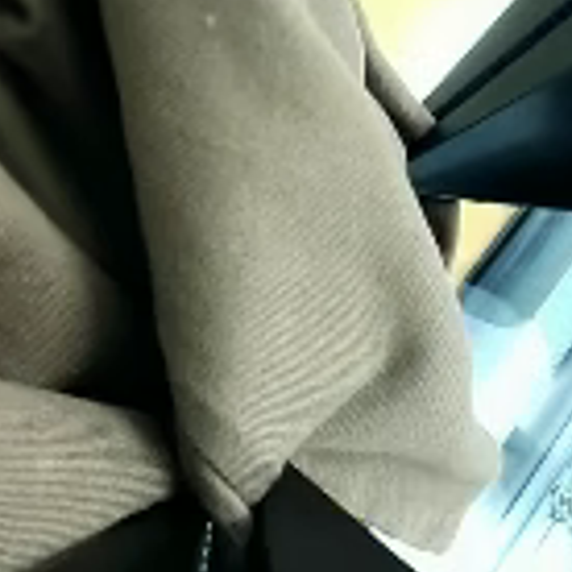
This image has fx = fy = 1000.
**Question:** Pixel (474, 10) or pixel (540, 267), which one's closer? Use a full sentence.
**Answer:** Of pixel (540, 267) and pixel (474, 10), nearest the camera position is pixel (474, 10).

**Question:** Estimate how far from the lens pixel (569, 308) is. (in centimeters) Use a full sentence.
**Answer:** Pixel (569, 308) appears at a camera distance of 50.2 cm.

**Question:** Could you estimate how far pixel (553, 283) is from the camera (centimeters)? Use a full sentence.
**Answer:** The depth of pixel (553, 283) is 48.6 cm.

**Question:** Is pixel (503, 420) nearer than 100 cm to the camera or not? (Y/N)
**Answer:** Y

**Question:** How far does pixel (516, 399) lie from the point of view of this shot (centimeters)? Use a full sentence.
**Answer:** Along the camera's viewing axis, pixel (516, 399) is 48.7 cm out.

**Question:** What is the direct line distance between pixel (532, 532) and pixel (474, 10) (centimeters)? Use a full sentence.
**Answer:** distance from pixel (532, 532) to pixel (474, 10) is roughly 26.8 cm

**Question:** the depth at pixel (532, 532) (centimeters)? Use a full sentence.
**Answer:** From the viewpoint of this photo, pixel (532, 532) is 50.8 cm away.

